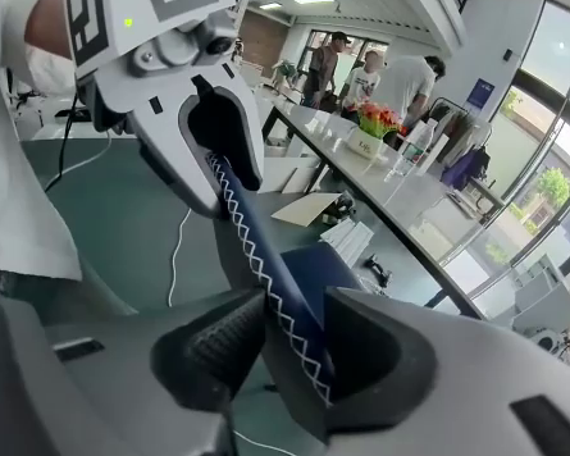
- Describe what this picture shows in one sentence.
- Two grippers hold a strip of dark blue fabric with white zigzag stitching over a green work surface, with a long table, flowers and several people in the background.
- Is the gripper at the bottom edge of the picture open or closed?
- It is closed on the dark blue fabric.
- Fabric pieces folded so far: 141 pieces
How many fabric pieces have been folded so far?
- So far, 141 pieces have been folded.
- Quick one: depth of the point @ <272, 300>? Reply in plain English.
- 11.2 centimetres, roughly.
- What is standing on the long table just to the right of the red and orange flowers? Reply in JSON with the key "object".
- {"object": "clear plastic bottle"}
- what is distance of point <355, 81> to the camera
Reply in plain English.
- 210.8 centimetres, roughly.
